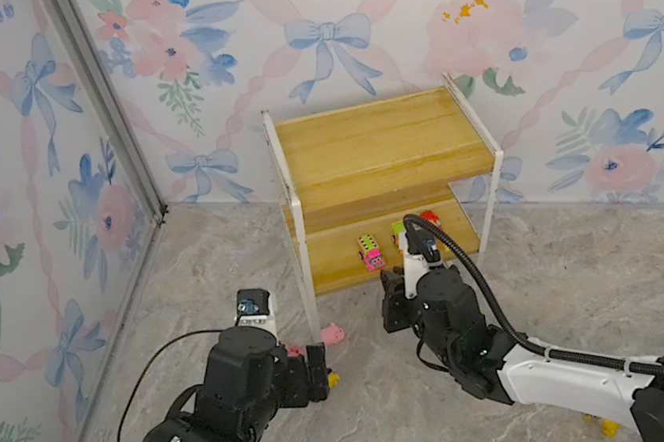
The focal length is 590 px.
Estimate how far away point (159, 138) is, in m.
1.134
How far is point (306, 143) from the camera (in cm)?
85.7
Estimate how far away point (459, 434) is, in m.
0.925
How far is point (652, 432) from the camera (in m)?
0.510
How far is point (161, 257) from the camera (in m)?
1.164
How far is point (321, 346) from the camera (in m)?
0.715
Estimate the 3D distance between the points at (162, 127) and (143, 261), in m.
0.277
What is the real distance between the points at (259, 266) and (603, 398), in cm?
75.2
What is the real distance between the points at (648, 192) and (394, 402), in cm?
71.5
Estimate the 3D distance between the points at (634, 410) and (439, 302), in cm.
24.9
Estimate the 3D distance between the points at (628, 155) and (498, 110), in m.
0.298
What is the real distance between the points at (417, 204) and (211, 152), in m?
0.447
